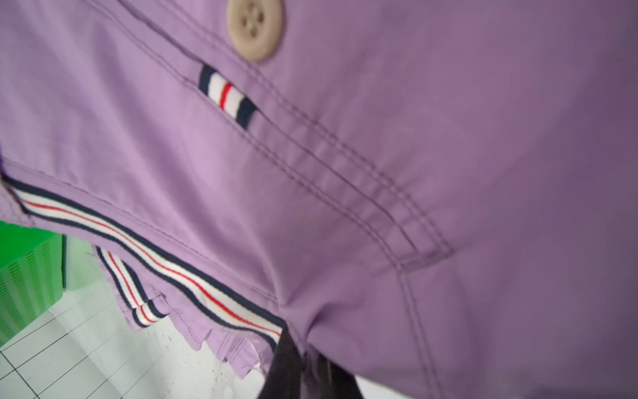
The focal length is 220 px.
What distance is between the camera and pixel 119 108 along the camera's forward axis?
80 mm

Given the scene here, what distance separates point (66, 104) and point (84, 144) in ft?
0.05

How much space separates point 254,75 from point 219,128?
0.02 meters

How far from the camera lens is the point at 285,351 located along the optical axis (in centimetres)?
7.2

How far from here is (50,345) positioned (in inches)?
22.41

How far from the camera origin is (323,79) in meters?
0.06

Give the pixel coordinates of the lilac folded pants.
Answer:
[379,155]

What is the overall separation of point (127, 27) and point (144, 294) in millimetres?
182

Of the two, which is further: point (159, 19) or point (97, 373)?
point (97, 373)

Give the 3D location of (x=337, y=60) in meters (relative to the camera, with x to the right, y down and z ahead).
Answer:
(0.006, -0.032, 0.055)

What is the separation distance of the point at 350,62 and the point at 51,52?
0.11 metres

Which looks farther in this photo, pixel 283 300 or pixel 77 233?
pixel 77 233

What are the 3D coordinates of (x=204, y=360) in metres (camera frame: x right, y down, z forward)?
(-0.096, 0.133, 0.198)

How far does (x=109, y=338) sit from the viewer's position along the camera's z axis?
0.35 meters

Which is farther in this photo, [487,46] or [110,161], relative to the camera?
[110,161]

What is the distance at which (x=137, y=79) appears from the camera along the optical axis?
0.251 feet

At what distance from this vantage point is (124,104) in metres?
0.08

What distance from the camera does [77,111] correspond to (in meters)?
0.09
